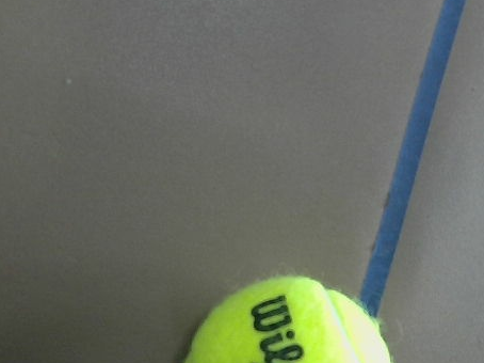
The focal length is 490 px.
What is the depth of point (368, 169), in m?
0.206
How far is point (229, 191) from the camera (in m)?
0.190
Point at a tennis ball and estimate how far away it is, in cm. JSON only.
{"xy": [288, 353], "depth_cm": 13.6}
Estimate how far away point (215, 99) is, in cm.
18.9
